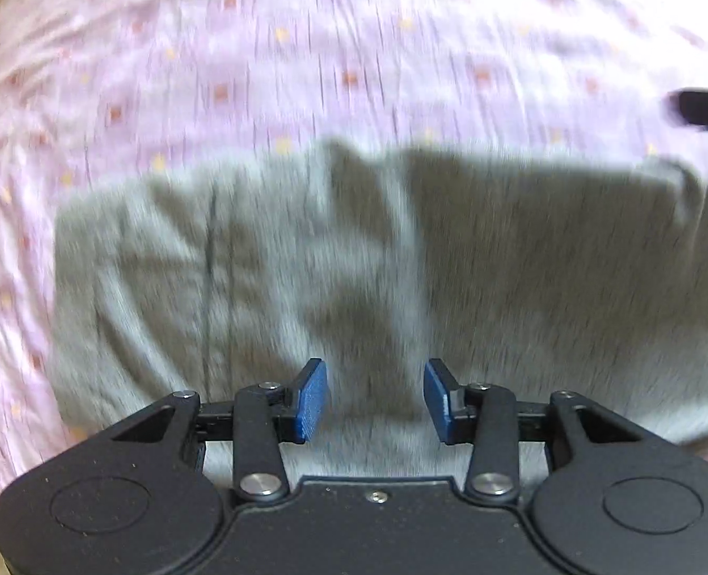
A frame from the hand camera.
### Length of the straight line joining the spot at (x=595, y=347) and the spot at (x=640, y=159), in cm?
13.0 centimetres

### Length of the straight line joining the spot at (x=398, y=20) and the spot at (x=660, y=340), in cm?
26.2 centimetres

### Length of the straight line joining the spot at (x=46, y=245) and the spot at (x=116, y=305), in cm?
10.1 centimetres

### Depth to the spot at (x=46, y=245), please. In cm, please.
20.7 centimetres

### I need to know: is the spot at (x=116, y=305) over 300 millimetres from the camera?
no

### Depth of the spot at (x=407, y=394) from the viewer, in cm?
18.1 centimetres

